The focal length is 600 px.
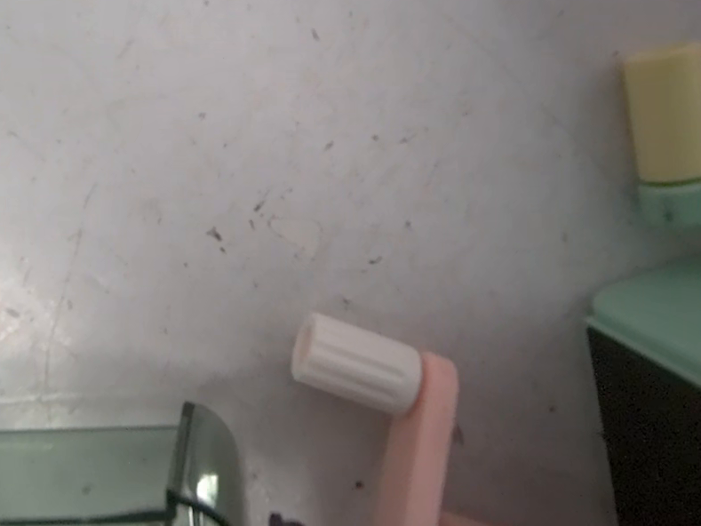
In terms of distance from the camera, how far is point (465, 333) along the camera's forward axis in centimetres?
11.4

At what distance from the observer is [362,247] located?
0.105 meters

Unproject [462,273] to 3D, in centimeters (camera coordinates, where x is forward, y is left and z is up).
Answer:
(11.1, -1.8, -0.1)

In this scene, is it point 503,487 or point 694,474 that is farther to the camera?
point 503,487

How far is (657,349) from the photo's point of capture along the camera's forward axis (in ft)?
0.327

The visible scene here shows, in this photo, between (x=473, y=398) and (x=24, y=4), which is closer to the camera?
(x=24, y=4)

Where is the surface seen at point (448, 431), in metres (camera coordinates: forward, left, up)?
(0.104, -0.014, -0.025)

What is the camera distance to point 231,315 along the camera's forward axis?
10.3cm

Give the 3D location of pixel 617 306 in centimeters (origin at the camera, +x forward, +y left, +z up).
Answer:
(11.1, -4.2, -0.6)

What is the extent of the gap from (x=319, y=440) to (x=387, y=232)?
38 millimetres

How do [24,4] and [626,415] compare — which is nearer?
[24,4]

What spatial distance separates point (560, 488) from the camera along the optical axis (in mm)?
127

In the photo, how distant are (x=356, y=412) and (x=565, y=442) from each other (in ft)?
0.131

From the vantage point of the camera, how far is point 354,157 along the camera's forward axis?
0.101 m

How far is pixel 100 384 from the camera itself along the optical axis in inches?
3.93

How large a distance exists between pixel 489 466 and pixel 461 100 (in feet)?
0.208

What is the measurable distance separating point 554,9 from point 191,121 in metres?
0.061

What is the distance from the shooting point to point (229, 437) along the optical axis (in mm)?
107

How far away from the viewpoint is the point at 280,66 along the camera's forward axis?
0.094m

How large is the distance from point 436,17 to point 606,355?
60 millimetres

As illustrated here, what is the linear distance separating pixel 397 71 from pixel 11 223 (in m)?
0.068
